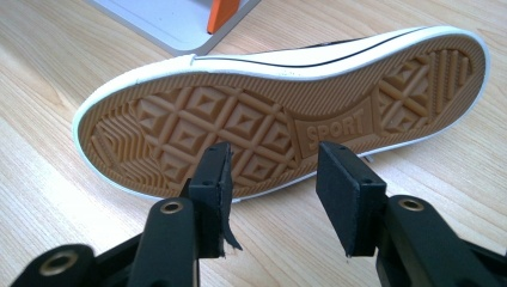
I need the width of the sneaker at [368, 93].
8.1 cm.

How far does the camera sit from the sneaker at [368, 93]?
15.0 cm.

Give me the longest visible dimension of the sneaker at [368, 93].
24.8 cm.

